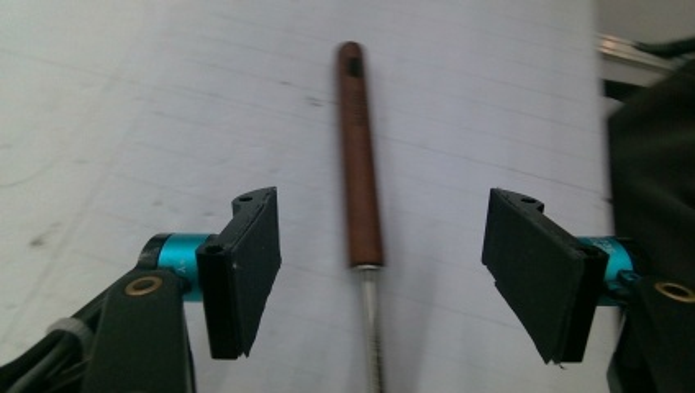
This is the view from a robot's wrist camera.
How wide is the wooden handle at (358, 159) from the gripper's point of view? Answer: 1.4 centimeters
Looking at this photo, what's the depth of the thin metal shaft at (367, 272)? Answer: 15.7 centimeters
